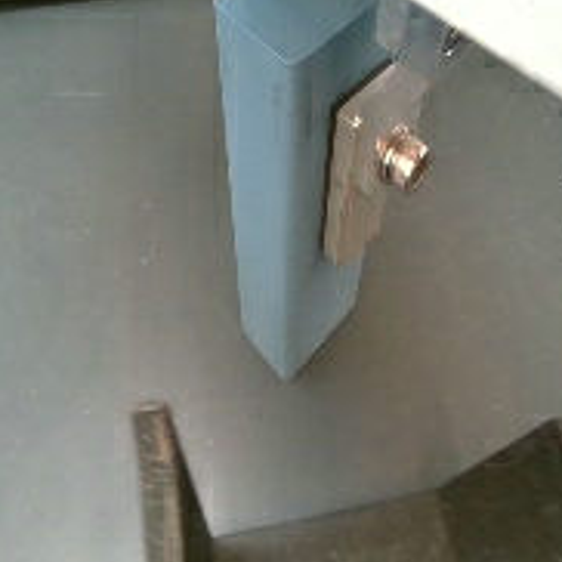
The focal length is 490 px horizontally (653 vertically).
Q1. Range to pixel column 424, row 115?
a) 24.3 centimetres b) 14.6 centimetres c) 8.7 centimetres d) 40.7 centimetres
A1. a)

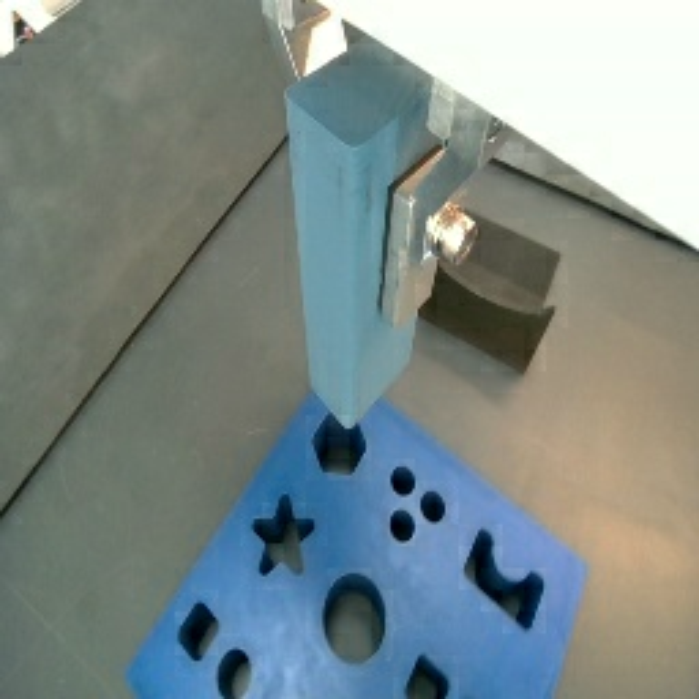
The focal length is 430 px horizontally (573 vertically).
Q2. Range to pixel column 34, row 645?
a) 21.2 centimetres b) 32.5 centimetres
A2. b)

